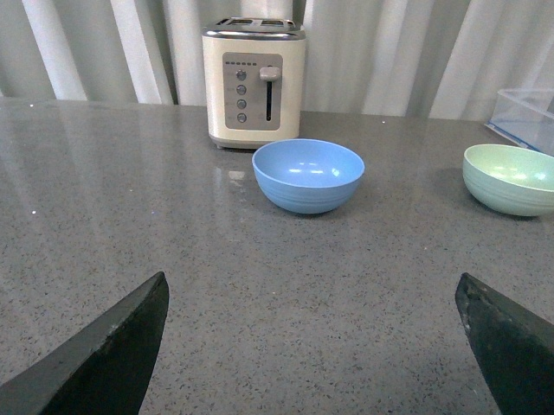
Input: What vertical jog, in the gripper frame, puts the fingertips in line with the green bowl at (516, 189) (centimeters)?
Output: Down by 10.2 cm.
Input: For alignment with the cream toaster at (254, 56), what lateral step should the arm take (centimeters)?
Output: Left by 3.8 cm.
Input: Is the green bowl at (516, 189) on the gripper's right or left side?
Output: Right.
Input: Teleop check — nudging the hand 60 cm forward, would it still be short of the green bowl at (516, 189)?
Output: No.
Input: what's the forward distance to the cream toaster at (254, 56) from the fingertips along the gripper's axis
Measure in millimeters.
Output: Approximately 444 mm.
